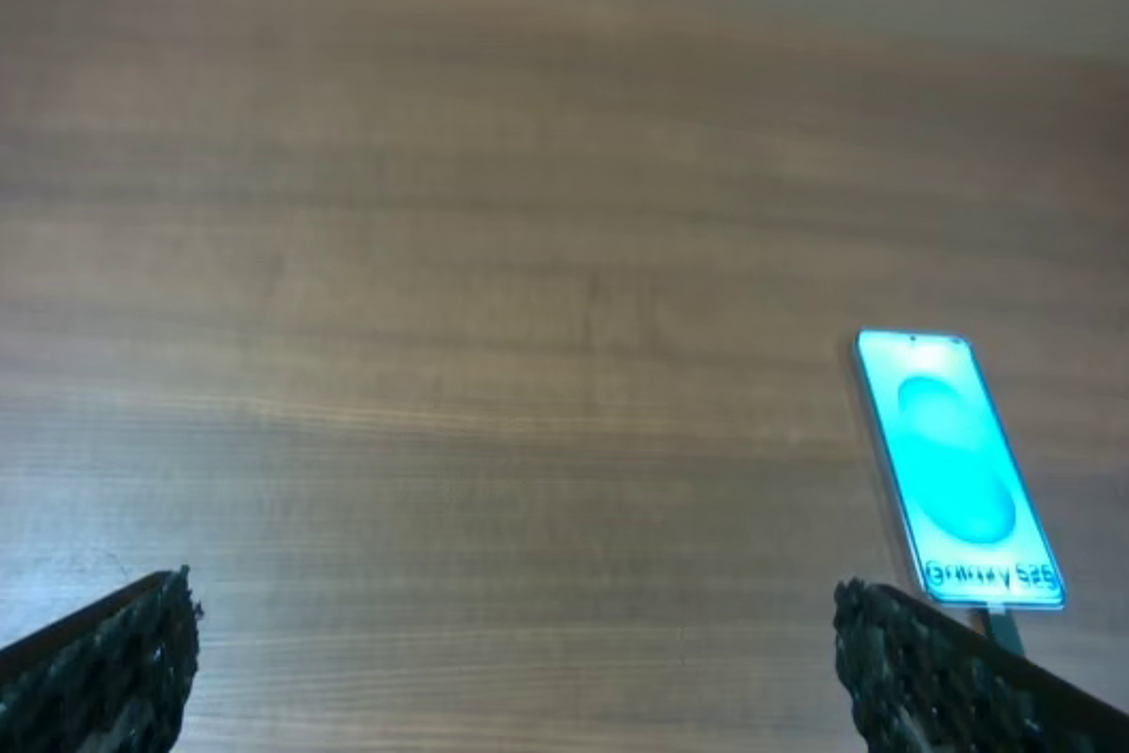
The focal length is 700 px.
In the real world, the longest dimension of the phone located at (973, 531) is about 0.148 metres.
